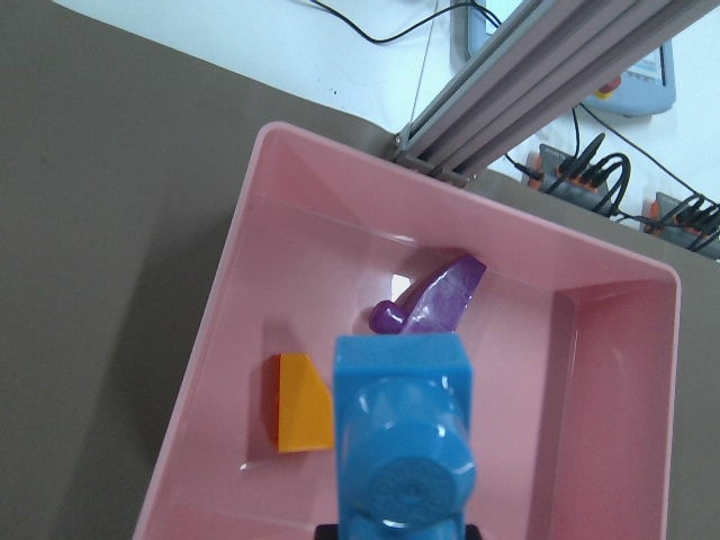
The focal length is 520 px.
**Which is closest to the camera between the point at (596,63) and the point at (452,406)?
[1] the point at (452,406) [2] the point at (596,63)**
[1] the point at (452,406)

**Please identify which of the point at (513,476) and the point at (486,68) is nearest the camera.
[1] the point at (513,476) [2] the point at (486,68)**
[2] the point at (486,68)

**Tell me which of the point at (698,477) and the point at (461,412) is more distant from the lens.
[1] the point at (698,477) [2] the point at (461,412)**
[1] the point at (698,477)

